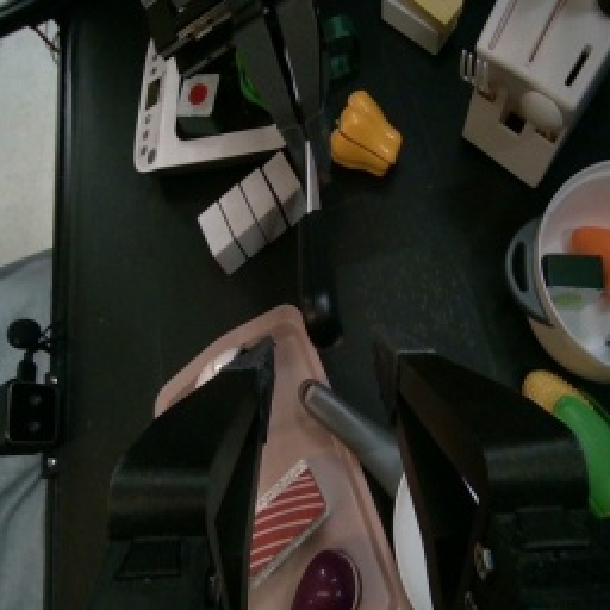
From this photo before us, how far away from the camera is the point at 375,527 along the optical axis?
26.9 cm

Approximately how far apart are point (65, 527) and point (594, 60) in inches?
18.13

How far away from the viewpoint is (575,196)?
273 mm

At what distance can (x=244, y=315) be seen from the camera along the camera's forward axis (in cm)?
33.5

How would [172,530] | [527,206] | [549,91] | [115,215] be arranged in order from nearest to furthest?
[172,530], [549,91], [527,206], [115,215]

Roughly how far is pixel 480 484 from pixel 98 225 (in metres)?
0.416

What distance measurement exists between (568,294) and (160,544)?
11.62 inches

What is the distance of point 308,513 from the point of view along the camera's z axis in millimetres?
259

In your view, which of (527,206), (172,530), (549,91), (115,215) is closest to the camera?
(172,530)

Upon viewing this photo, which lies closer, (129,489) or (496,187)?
(129,489)

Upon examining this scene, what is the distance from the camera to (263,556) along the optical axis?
0.256 metres

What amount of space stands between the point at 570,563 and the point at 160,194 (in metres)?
0.397

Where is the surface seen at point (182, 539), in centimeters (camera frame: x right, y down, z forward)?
(-2.3, 3.3, 7.0)

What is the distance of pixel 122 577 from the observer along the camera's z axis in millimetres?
66

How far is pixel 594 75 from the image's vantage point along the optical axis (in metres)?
0.222

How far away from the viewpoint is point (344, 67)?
1.210ft

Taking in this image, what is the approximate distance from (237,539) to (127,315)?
30.0 cm

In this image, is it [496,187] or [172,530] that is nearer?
[172,530]

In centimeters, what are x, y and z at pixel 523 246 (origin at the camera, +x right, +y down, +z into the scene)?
(15.6, -3.1, 26.7)

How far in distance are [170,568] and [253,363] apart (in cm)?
5.4

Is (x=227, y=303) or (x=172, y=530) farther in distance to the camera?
(x=227, y=303)

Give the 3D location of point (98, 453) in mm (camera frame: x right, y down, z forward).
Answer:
(-182, 99, 326)

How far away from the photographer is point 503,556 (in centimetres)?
6.9
